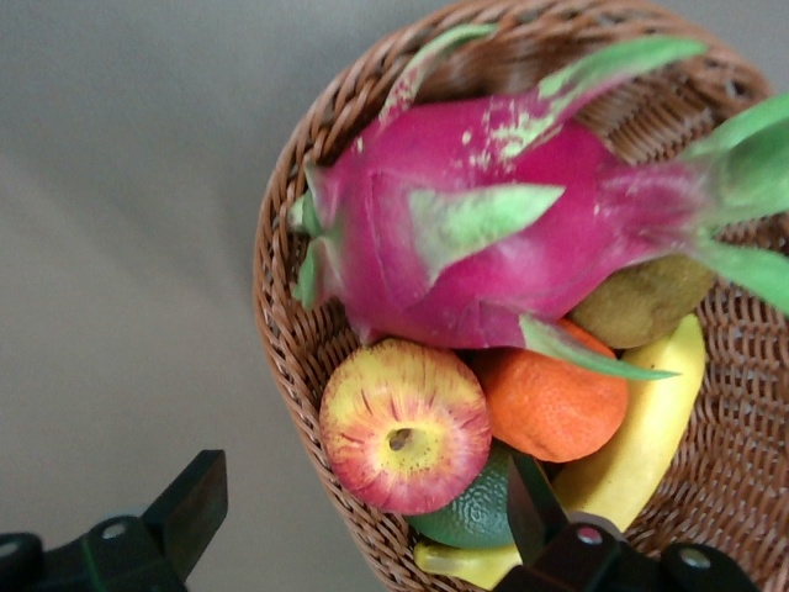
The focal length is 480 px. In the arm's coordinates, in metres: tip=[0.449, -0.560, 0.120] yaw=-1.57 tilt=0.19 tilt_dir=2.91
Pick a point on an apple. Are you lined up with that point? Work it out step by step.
Apple: at (407, 437)
Going straight down, the gripper lands at: (373, 449)
Gap right in the picture ≈ 0.013 m
Gap up in the picture ≈ -0.001 m
Picture right, in the arm's axes = (cos(yaw), sin(yaw)) = (cos(-1.57), sin(-1.57)) = (0.001, -1.000)
Picture up, in the arm's axes = (-sin(yaw), cos(yaw)) = (1.000, 0.001)
Move = gap right × picture right + gap up × picture up = 0.013 × (0.001, -1.000) + (-0.001) × (1.000, 0.001) = (-0.001, -0.013) m
Target = tip + move = (0.449, -0.560) + (-0.001, -0.013) = (0.448, -0.573) m
Length of the move = √((-0.001)² + (-0.013)²) = 0.013 m
Lined up (within 0.02 m)? 0.013 < 0.02, so yes
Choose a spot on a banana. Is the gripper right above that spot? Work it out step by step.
Banana: at (609, 484)
Going straight down, the gripper lands at: (373, 449)
Gap right in the picture ≈ 0.115 m
Gap up in the picture ≈ -0.053 m
Picture right, in the arm's axes = (cos(yaw), sin(yaw)) = (cos(-1.57), sin(-1.57)) = (0.001, -1.000)
Picture up, in the arm's axes = (-sin(yaw), cos(yaw)) = (1.000, 0.001)
Move = gap right × picture right + gap up × picture up = 0.115 × (0.001, -1.000) + (-0.053) × (1.000, 0.001) = (-0.053, -0.115) m
Target = tip + move = (0.449, -0.560) + (-0.053, -0.115) = (0.396, -0.675) m
Length of the move = √((-0.053)² + (-0.115)²) = 0.127 m
Lined up (within 0.02 m)? 0.127 ≥ 0.02, so no
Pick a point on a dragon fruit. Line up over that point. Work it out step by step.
Dragon fruit: at (470, 218)
Going straight down, the gripper lands at: (373, 449)
Gap right in the picture ≈ 0.033 m
Gap up in the picture ≈ 0.090 m
Picture right, in the arm's axes = (cos(yaw), sin(yaw)) = (cos(-1.57), sin(-1.57)) = (0.001, -1.000)
Picture up, in the arm's axes = (-sin(yaw), cos(yaw)) = (1.000, 0.001)
Move = gap right × picture right + gap up × picture up = 0.033 × (0.001, -1.000) + 0.090 × (1.000, 0.001) = (0.090, -0.033) m
Target = tip + move = (0.449, -0.560) + (0.090, -0.033) = (0.539, -0.593) m
Length of the move = √(0.090² + (-0.033)²) = 0.096 m
Lined up before moving (within 0.02 m)? 0.096 ≥ 0.02, so no
